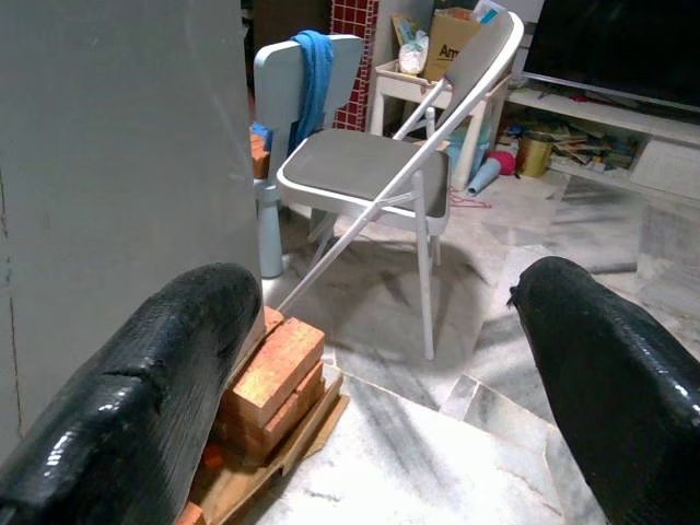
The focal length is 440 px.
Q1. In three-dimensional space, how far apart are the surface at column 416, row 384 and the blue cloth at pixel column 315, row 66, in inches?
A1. 29.9 in

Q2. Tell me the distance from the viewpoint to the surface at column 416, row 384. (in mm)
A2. 1011 mm

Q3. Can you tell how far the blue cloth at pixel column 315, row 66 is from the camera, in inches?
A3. 39.0 in

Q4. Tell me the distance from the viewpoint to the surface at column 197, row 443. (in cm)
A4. 7.8 cm

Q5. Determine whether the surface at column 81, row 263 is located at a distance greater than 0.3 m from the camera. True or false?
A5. True

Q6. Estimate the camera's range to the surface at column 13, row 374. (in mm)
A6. 361 mm

